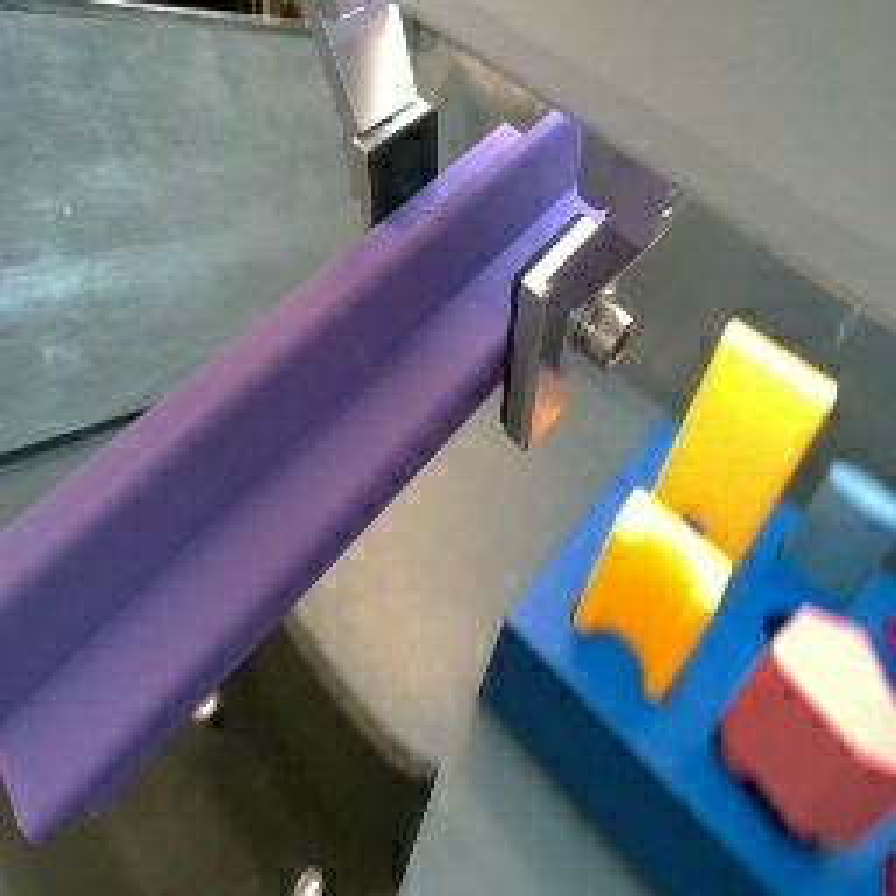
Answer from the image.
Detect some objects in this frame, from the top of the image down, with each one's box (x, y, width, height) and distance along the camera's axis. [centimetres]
1. yellow block: [654, 322, 182, 242], 26.7 cm
2. blue block: [483, 420, 413, 476], 23.1 cm
3. blue cylinder: [784, 462, 112, 136], 30.8 cm
4. yellow block: [574, 490, 158, 210], 24.9 cm
5. red block: [721, 606, 175, 238], 20.4 cm

